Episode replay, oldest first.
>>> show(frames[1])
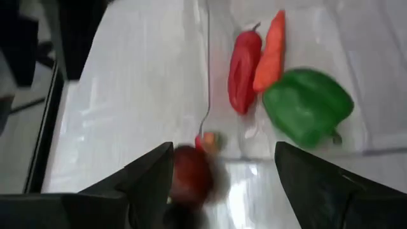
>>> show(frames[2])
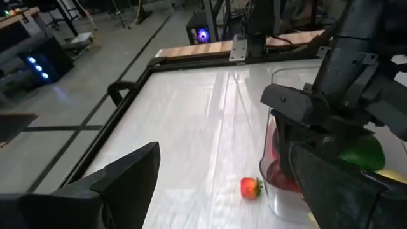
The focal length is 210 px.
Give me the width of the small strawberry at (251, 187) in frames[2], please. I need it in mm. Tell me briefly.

Just about 33 mm.

